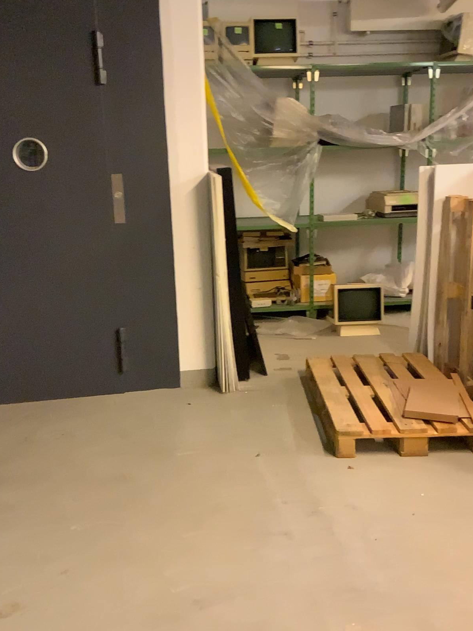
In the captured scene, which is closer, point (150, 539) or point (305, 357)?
point (150, 539)

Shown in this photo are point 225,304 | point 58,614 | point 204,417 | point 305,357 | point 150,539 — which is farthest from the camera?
point 305,357

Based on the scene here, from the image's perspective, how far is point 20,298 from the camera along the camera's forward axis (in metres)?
3.95

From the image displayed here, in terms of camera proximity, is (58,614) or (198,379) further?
(198,379)

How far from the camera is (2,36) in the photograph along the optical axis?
355 cm

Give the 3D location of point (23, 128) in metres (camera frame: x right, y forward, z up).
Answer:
(-1.26, 3.69, 1.10)

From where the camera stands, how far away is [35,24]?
3.56 m

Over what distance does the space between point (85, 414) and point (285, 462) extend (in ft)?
4.42

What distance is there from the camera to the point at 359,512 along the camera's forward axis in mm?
2729

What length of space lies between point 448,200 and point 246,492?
214cm

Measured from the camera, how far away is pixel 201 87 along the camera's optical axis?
3812 mm

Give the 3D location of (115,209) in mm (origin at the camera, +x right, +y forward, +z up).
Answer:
(-749, 3899, 657)

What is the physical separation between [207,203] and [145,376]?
1205mm

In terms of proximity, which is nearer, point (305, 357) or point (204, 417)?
point (204, 417)

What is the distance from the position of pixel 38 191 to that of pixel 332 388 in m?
2.12

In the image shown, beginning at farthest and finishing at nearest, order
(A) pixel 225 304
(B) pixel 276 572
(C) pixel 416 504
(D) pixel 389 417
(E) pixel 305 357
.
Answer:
(E) pixel 305 357 > (A) pixel 225 304 > (D) pixel 389 417 > (C) pixel 416 504 > (B) pixel 276 572

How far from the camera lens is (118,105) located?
147 inches

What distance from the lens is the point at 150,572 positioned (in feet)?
7.90

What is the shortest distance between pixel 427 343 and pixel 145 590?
9.03 ft

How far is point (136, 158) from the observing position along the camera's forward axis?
384 cm

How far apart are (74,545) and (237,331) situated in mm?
2000

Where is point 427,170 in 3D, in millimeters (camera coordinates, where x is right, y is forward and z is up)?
(1264, 4153, 957)

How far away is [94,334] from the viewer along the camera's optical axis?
4.08 meters
